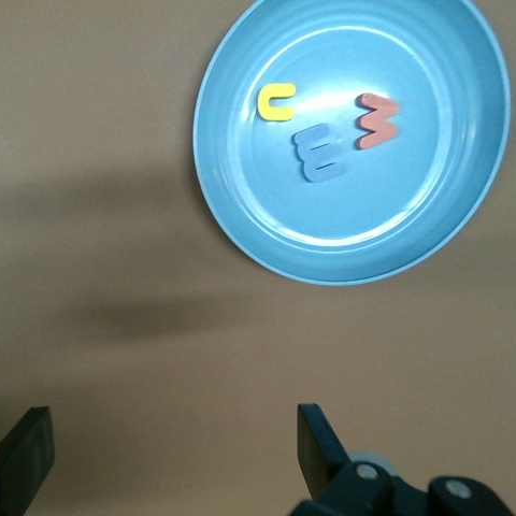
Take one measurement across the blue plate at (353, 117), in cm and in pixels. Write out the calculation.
True size ≈ 19.6 cm
Edge pixels: (194, 142), (505, 142)
Size in pixels = 505 - 194 = 311 px
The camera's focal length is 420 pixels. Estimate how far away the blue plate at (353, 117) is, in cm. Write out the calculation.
Distance from the camera = focal length * true size / size in pixels = 420 * 19.6 / 311 = 26.5 cm
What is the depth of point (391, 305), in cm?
31.9
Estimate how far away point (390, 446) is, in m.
0.354
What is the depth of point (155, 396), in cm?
34.6
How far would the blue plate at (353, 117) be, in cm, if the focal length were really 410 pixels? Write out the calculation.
Distance from the camera = focal length * true size / size in pixels = 410 * 19.6 / 311 = 25.8 cm
